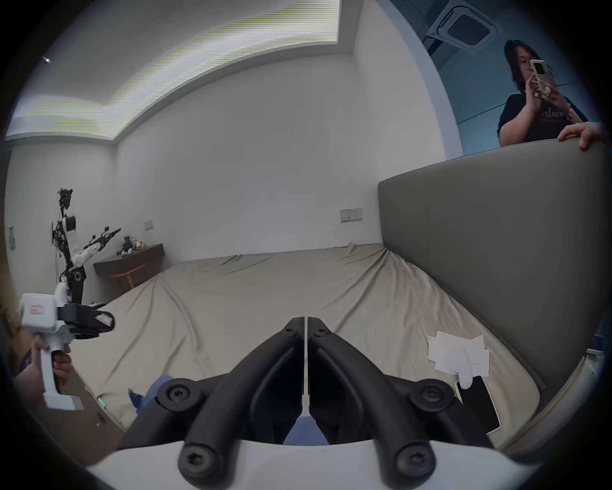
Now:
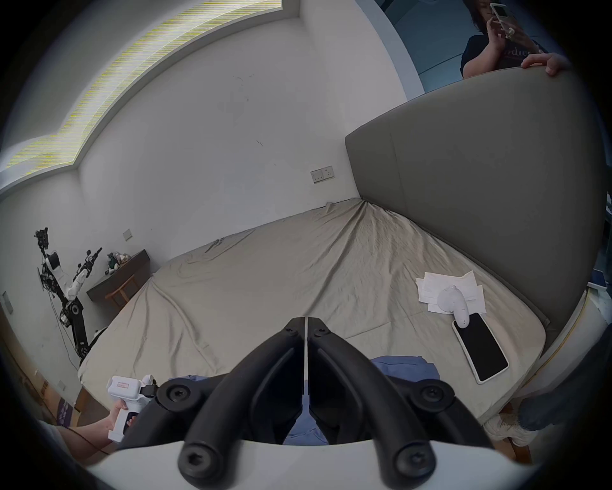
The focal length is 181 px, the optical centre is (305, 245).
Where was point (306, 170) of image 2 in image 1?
[334, 208]
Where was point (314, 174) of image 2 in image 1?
[342, 214]
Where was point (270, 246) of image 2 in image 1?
[288, 276]
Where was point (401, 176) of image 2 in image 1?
[429, 232]
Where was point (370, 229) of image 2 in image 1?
[390, 279]
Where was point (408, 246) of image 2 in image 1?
[424, 302]
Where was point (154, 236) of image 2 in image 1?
[174, 234]
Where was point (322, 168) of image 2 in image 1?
[351, 209]
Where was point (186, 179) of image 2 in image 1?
[219, 189]
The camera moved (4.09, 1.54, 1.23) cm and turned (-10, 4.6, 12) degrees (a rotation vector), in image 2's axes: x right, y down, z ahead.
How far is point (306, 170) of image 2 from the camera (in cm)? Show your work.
Same point in image 1: (334, 208)
Lens distortion: small
Without the rotation = (334, 208) rotated by (10, -4.6, -12) degrees = (308, 170)
Disparity in x = 308 - 306 = 2 px, too small to triangulate
Depth ≈ 136.4 cm
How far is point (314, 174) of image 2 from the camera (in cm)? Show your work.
Same point in image 1: (342, 214)
Lens distortion: small
Without the rotation = (342, 214) rotated by (10, -4.6, -12) degrees = (318, 175)
Disparity in x = 318 - 314 = 4 px, too small to triangulate
Depth ≈ 138.6 cm
